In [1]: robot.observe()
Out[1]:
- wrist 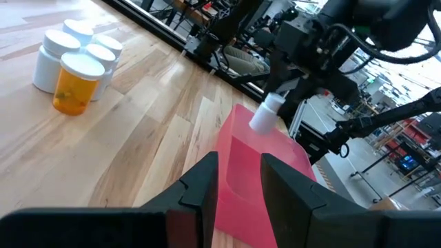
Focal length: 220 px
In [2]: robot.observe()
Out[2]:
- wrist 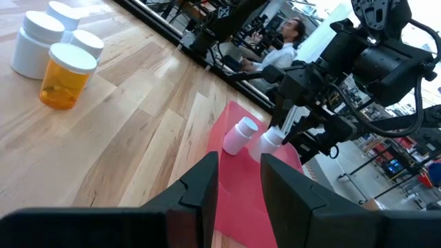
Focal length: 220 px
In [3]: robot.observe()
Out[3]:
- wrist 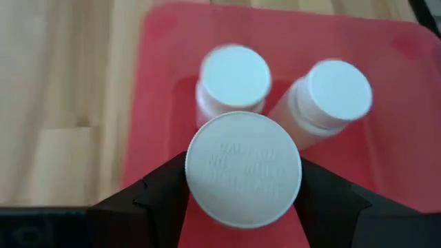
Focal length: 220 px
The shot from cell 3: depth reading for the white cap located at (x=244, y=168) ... 8.2 centimetres
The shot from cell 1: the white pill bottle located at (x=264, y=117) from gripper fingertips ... 29.6 centimetres
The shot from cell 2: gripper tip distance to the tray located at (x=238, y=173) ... 31.4 centimetres
